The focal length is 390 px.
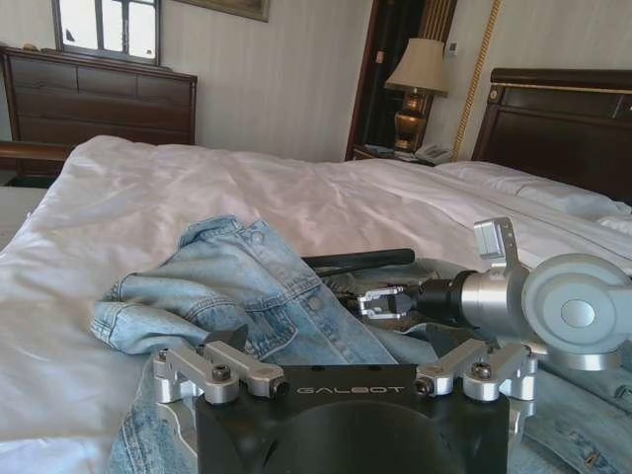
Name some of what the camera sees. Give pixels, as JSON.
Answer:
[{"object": "black clothes hanger", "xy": [359, 259]}]

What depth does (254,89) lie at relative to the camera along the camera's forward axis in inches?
127.37

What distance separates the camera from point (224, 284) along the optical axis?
503mm

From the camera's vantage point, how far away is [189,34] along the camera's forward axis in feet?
9.503

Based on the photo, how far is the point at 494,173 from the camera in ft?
5.935

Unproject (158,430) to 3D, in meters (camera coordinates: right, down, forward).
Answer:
(-0.122, 0.144, 0.297)

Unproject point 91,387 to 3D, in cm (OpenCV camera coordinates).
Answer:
(-21.5, 13.8, 36.9)

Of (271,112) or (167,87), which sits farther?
(271,112)

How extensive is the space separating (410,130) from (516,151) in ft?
2.355

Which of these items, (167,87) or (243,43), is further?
(243,43)

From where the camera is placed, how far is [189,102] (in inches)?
105.94

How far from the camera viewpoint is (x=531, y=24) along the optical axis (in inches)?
77.92

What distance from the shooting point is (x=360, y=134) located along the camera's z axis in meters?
3.674

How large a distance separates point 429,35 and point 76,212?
2.628 m

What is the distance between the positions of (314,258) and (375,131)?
327.2cm

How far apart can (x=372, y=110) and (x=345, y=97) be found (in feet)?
0.927

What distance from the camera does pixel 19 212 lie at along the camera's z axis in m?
1.111

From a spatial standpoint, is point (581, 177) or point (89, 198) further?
point (581, 177)
